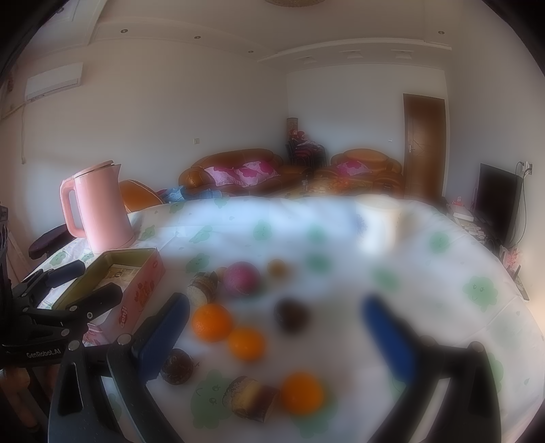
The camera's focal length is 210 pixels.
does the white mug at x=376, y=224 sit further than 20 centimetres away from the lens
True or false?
true
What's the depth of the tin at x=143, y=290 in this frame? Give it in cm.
27 centimetres
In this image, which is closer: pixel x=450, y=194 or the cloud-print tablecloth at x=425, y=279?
the cloud-print tablecloth at x=425, y=279
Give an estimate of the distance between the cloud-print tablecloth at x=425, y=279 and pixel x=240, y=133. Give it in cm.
369 centimetres
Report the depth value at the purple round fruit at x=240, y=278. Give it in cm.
26 centimetres
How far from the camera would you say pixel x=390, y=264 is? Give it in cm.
33 centimetres
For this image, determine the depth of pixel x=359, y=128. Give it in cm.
357 centimetres
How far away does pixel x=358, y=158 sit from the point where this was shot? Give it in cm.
342 centimetres
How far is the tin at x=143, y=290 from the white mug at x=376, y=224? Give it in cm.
40 centimetres
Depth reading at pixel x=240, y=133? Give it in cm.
335 centimetres
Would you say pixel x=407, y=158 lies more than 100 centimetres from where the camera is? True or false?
true
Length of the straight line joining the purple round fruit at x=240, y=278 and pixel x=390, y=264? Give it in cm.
26 centimetres
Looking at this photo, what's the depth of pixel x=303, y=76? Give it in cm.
369 centimetres
